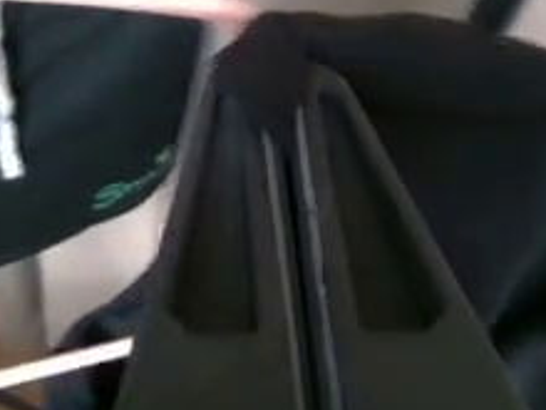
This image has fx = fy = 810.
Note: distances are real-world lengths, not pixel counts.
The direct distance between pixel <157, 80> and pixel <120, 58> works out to 5.7 centimetres.
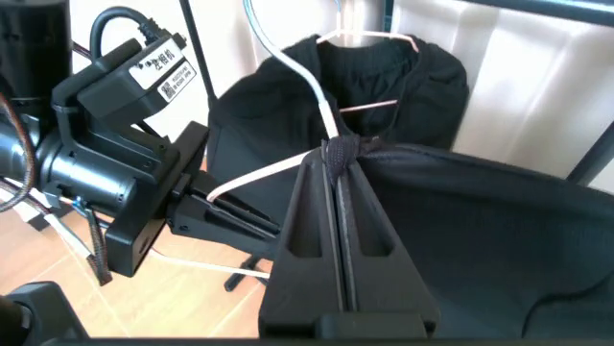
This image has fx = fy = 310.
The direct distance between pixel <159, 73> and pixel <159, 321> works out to 139.6 centimetres.
